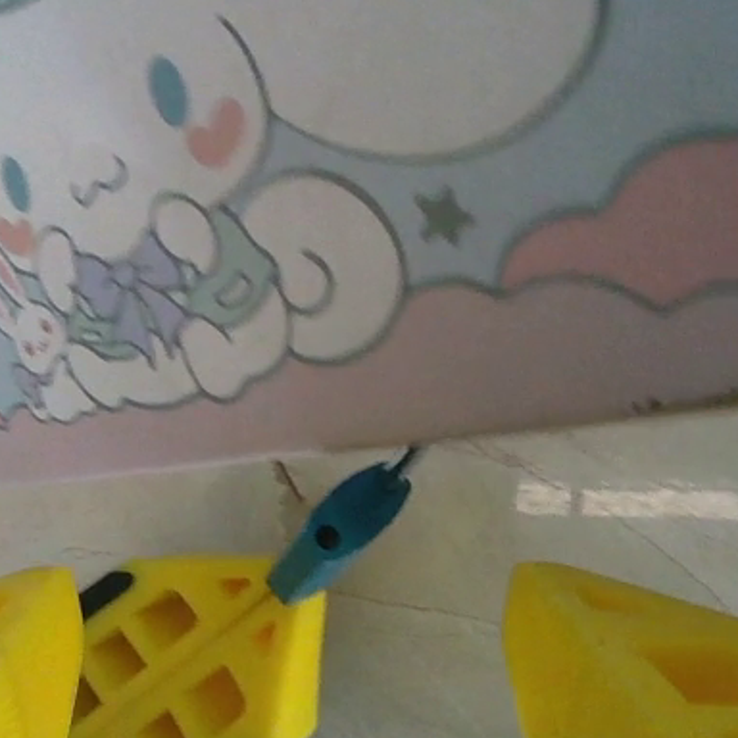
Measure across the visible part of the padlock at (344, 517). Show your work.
Real size ≈ 1.1 cm
Edge pixels: (324, 497), (369, 542)
Size in pixels = √((369 − 324)² + (542 − 497)²) = 64 px
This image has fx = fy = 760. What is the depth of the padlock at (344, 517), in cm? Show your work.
Distance from the camera = focal length × real size ÷ size in pixels = 760 × 1.1 ÷ 64 = 13.1 cm
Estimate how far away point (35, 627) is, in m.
0.08
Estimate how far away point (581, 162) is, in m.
0.06
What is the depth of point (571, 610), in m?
0.07
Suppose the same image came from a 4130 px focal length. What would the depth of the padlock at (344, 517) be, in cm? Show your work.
Distance from the camera = focal length × real size ÷ size in pixels = 4130 × 1.1 ÷ 64 = 71.0 cm
